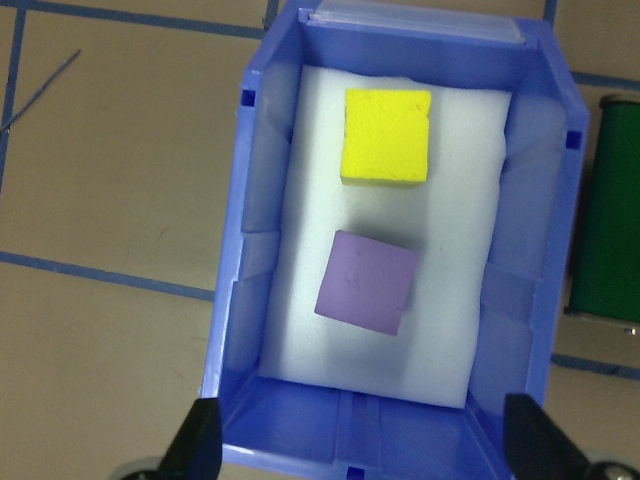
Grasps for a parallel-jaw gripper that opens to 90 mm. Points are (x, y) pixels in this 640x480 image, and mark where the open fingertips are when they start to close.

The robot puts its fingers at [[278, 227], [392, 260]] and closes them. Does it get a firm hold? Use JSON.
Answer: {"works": false, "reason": "finger_hits_object"}

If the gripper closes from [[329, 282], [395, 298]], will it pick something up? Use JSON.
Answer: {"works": false, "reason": "too_narrow"}

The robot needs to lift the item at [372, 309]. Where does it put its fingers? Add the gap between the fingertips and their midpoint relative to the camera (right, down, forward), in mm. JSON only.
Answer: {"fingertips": [[313, 265], [417, 294]], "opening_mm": 80, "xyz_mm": [30, 29, 343]}

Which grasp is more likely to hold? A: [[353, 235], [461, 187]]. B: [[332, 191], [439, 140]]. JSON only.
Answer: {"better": "B", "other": "slips"}

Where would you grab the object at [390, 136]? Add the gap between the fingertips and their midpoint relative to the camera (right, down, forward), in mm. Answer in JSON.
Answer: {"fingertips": [[330, 141], [436, 146]], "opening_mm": 77, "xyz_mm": [43, -70, 338]}

